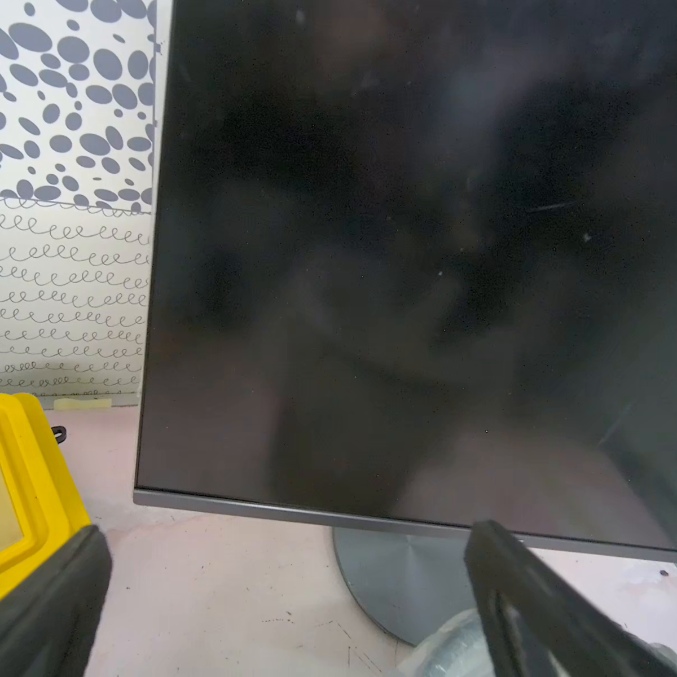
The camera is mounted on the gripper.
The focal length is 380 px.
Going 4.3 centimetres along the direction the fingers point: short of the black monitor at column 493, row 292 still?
Yes.
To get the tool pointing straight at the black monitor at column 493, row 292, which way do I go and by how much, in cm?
9.6 right, then 2.2 up
